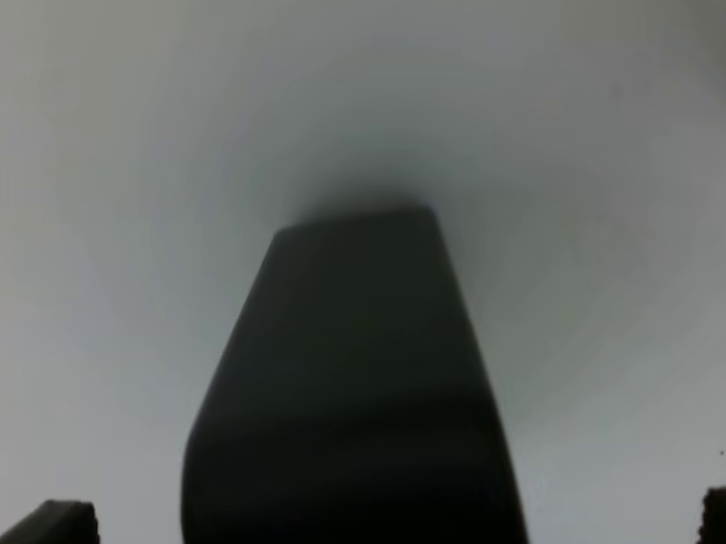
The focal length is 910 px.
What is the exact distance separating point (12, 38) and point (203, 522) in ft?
0.350

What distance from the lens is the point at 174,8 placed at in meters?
0.162

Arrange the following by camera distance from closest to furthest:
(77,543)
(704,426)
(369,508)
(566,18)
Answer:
(369,508)
(77,543)
(566,18)
(704,426)

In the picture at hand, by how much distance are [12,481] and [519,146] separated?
12.1 centimetres

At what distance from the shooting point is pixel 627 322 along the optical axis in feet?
0.582

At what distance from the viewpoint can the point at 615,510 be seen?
18.8cm

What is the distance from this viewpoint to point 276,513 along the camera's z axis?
9.1cm

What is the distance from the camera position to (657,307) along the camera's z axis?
0.176 metres

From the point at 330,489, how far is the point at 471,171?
0.091 meters

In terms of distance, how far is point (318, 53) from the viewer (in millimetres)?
164

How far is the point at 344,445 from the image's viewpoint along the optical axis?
0.305 ft

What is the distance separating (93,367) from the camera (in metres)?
0.179

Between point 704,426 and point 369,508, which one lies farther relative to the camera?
point 704,426

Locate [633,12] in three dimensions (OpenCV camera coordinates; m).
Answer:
(0.048, -0.046, 0.162)

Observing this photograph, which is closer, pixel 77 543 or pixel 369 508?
pixel 369 508

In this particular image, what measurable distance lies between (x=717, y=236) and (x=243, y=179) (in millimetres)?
90

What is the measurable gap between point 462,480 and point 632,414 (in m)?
0.101

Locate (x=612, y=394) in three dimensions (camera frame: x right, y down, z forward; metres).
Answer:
(0.050, 0.025, 0.181)

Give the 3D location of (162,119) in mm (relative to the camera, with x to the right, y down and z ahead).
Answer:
(-36, -28, 167)

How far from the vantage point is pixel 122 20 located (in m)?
0.162

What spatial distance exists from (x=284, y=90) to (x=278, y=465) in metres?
0.090

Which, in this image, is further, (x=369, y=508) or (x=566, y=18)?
(x=566, y=18)

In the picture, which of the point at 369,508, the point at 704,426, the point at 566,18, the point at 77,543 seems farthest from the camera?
the point at 704,426
